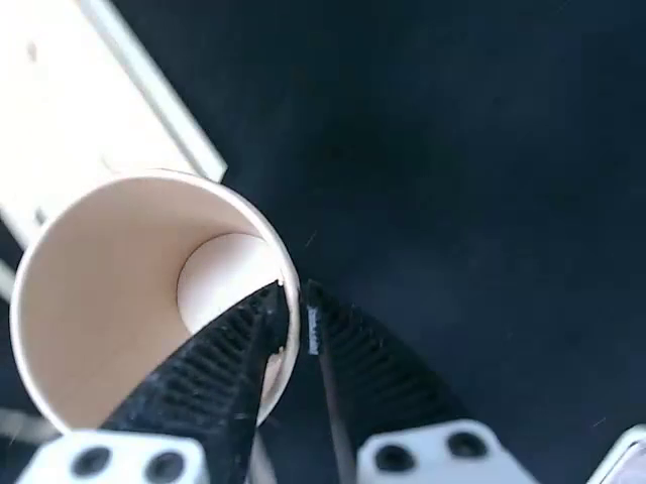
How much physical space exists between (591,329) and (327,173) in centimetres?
18.3

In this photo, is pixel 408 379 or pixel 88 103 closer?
pixel 408 379

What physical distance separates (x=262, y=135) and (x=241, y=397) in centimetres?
15.7

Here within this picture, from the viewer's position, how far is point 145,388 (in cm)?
9.3

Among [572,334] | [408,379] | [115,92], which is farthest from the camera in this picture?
[572,334]

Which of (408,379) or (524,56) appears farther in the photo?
(524,56)

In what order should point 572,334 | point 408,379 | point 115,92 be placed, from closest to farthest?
1. point 408,379
2. point 115,92
3. point 572,334

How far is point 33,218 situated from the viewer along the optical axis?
8.66 inches

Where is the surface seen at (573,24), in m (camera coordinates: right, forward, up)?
(0.117, 0.223, 0.107)

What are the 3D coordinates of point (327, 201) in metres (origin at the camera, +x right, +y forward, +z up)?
(-0.004, 0.237, 0.022)

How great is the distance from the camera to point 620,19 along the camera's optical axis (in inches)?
8.81

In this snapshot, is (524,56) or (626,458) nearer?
(524,56)

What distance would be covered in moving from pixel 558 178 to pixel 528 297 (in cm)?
6.9

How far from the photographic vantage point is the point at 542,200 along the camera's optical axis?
0.816 feet

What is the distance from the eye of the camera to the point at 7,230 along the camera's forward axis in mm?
220

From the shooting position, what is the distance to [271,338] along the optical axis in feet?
0.401

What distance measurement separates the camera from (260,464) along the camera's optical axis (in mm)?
275

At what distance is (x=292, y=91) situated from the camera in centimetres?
22.0

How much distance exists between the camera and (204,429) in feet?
0.274

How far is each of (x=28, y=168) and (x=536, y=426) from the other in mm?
318

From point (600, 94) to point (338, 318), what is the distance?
0.660 ft

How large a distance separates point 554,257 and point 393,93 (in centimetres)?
13.0

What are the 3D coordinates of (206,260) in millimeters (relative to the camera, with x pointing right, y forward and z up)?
(-59, 210, -8)
